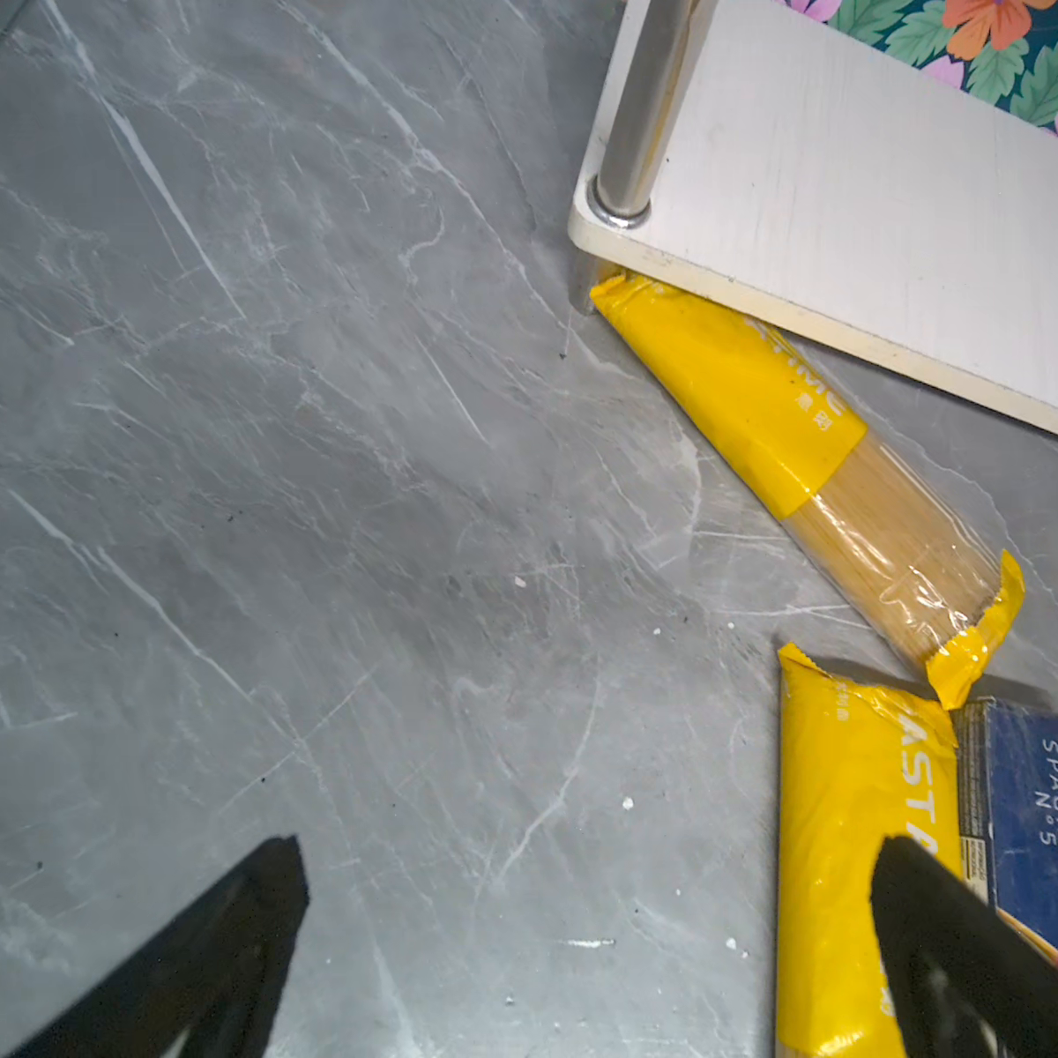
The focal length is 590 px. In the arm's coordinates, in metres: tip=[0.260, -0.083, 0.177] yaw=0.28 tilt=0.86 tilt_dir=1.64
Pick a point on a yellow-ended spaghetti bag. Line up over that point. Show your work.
Yellow-ended spaghetti bag: at (866, 740)
Going straight down, the gripper lands at: (488, 818)
Gap right in the image: about 0.167 m
Gap up in the image: about 0.029 m
Image right, in the arm's axes = (cos(yaw), sin(yaw)) = (cos(0.28), sin(0.28)) = (0.961, 0.276)
Image up, in the arm's axes = (-sin(yaw), cos(yaw)) = (-0.276, 0.961)
Move = gap right * image right + gap up * image up = 0.167 * (0.961, 0.276) + 0.029 * (-0.276, 0.961) = (0.152, 0.074) m
Target = tip + move = (0.260, -0.083) + (0.152, 0.074) = (0.412, -0.009) m
Length of the move = sqrt(0.152^2 + 0.074^2) = 0.169 m
Lined up already (within 0.02 m)? 0.169 >= 0.02, so no
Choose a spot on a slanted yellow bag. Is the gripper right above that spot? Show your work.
Slanted yellow bag: at (936, 592)
Going straight down, the gripper lands at: (488, 818)
Gap right in the image: about 0.213 m
Gap up in the image: about 0.095 m
Image right, in the arm's axes = (cos(yaw), sin(yaw)) = (cos(0.28), sin(0.28)) = (0.961, 0.276)
Image up, in the arm's axes = (-sin(yaw), cos(yaw)) = (-0.276, 0.961)
Move = gap right * image right + gap up * image up = 0.213 * (0.961, 0.276) + 0.095 * (-0.276, 0.961) = (0.178, 0.150) m
Target = tip + move = (0.260, -0.083) + (0.178, 0.150) = (0.438, 0.067) m
Length of the move = sqrt(0.178^2 + 0.150^2) = 0.233 m
Lined up (within 0.02 m)? 0.233 >= 0.02, so no
